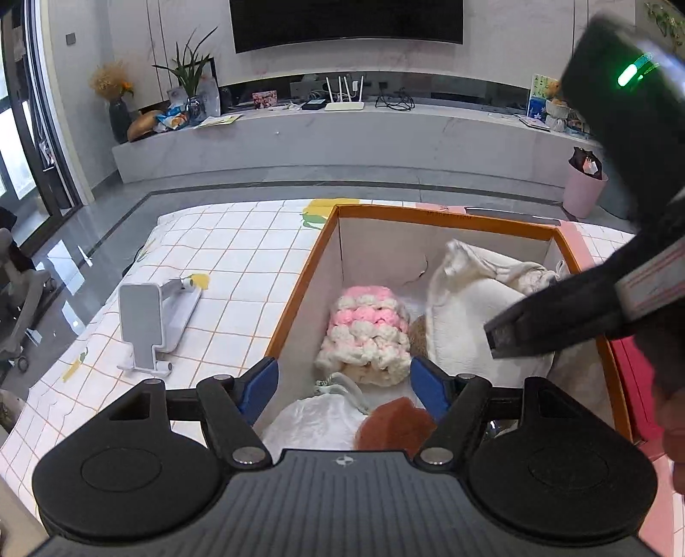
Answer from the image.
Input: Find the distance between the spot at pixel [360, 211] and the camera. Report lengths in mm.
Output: 278 millimetres.
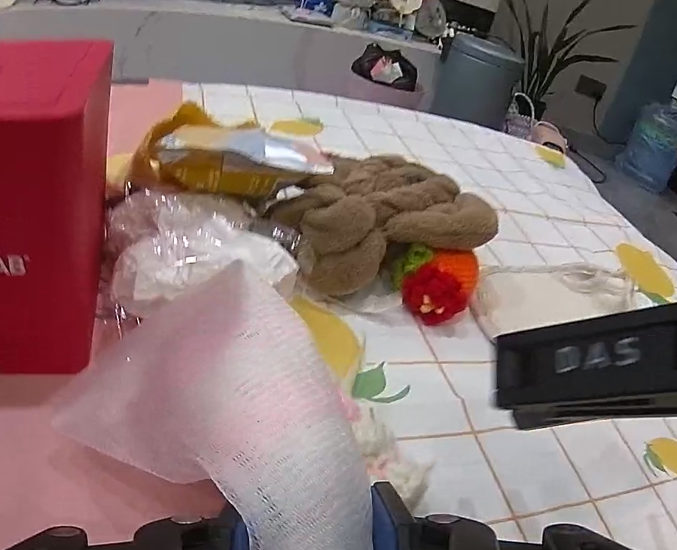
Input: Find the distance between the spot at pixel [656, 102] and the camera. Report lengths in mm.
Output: 2290 millimetres.
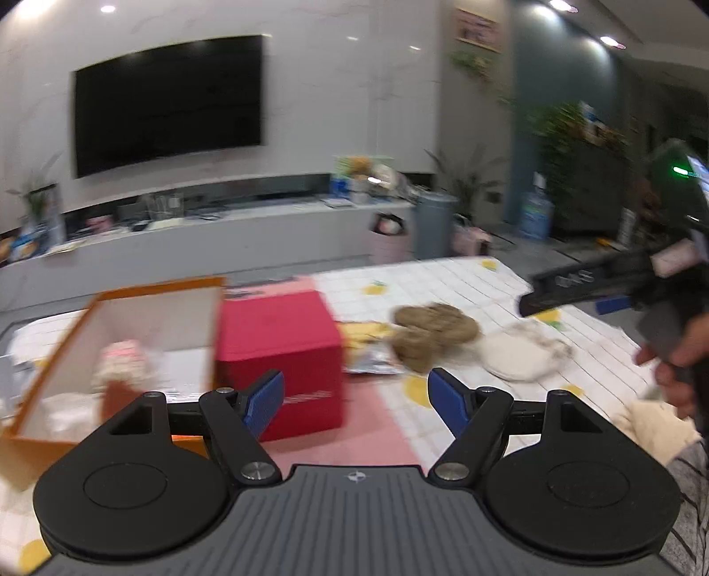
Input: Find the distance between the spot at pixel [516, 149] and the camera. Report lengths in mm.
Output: 2262 millimetres.
